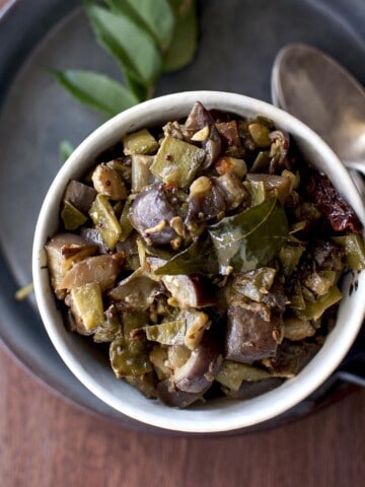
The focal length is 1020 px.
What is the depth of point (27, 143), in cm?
41.7
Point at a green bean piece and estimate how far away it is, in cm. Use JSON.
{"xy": [105, 221], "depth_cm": 33.2}
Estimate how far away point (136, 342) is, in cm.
33.3
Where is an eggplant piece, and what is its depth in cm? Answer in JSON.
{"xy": [213, 136], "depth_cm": 33.0}
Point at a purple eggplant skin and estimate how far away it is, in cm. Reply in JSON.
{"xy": [153, 215], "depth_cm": 31.9}
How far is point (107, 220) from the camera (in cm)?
33.1
